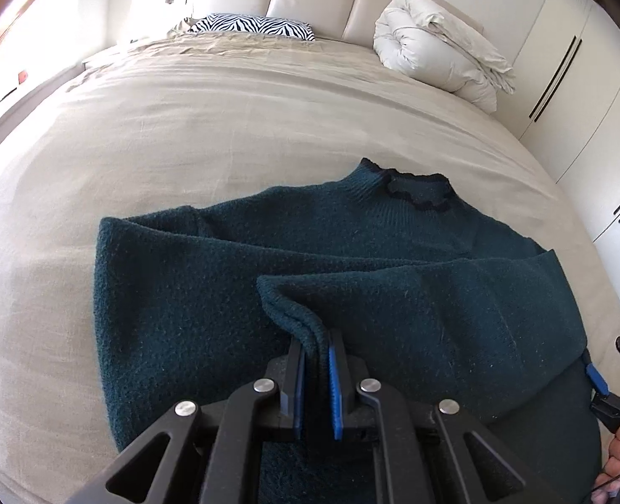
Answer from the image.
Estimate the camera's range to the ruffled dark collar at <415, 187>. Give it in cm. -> 21.6 centimetres
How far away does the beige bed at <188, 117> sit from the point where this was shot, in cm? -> 22.8 centimetres
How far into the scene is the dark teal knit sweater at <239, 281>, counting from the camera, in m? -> 0.125 metres
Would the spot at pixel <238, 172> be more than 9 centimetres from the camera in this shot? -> Yep
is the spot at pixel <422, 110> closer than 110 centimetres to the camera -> Yep
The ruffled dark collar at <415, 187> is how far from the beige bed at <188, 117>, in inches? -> 9.6 inches
